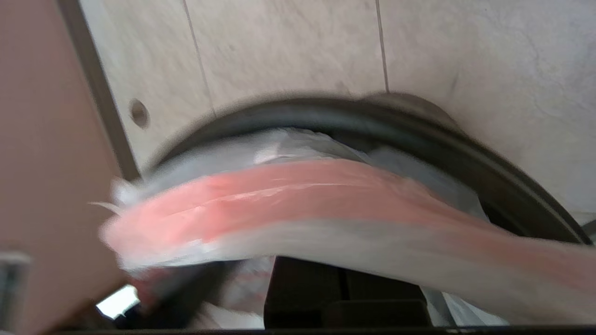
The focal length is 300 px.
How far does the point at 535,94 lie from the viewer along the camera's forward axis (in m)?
0.287

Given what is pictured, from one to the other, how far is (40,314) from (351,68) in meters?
0.729

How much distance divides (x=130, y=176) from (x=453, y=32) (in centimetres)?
72.2

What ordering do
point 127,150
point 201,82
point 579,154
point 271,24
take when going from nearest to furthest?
point 579,154 → point 271,24 → point 201,82 → point 127,150

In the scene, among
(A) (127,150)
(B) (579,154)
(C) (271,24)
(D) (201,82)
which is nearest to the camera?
(B) (579,154)

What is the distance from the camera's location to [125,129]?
0.693 m

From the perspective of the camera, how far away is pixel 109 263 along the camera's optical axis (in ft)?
2.232

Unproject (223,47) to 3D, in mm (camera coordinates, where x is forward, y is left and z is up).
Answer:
(456, 117, 185)

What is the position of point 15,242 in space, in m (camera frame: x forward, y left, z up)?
(0.546, 0.524, -0.137)

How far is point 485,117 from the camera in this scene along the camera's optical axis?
1.043 ft

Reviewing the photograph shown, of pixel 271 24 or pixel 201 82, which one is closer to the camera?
pixel 271 24

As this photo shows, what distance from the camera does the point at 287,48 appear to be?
40.3 cm

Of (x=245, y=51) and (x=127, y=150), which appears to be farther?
(x=127, y=150)

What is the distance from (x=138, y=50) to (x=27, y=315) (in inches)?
21.37

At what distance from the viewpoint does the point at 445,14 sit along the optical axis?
29.9 cm

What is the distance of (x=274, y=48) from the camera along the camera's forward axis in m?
0.412

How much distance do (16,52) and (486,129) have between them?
78.5 cm

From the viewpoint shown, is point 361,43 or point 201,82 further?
point 201,82

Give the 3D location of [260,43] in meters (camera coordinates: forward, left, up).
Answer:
(0.421, 0.055, 0.177)

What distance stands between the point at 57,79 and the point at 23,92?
0.064 metres

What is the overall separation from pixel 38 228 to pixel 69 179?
10.5 cm

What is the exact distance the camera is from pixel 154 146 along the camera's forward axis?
0.648 m

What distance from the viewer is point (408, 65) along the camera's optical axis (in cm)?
33.6
